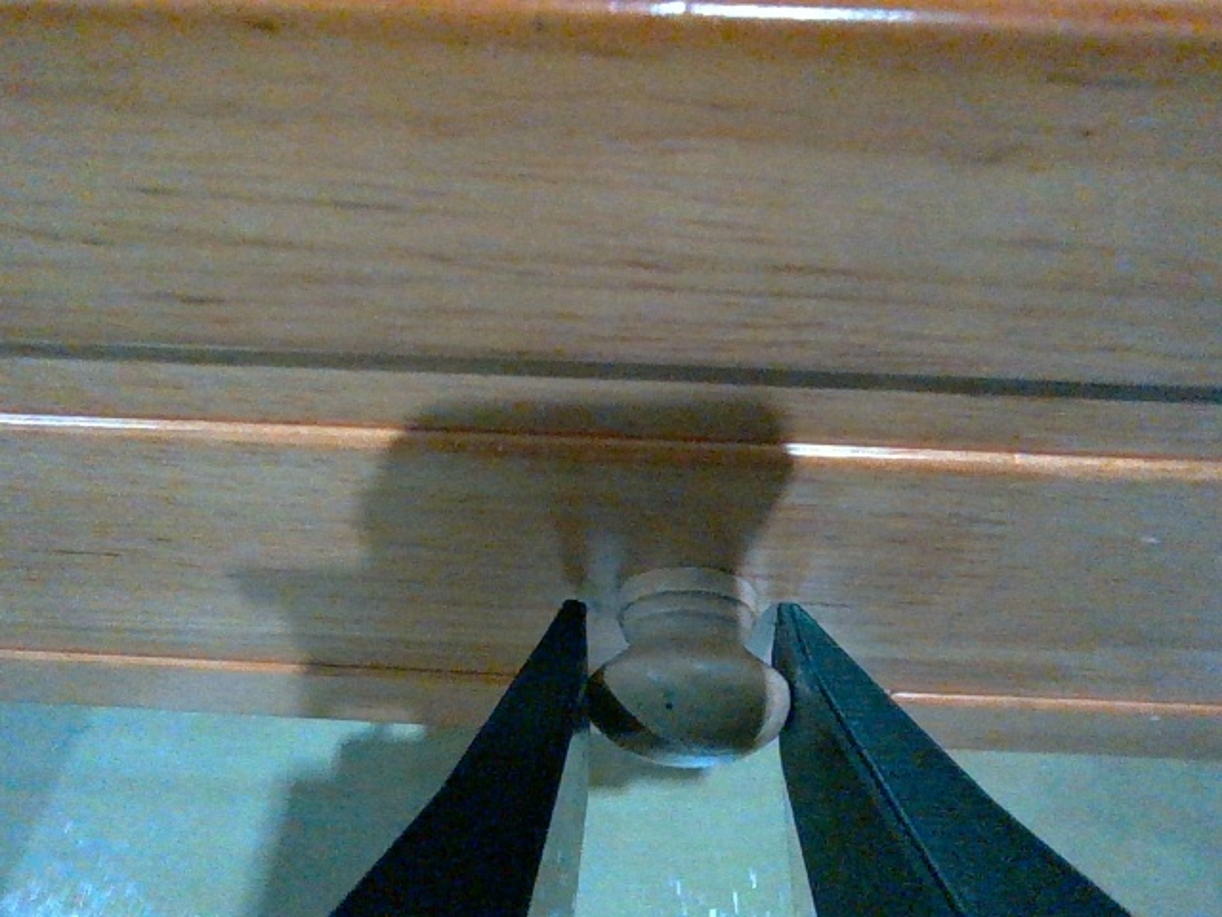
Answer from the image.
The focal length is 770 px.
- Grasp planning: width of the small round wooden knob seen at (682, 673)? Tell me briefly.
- It's about 0.8 in across.
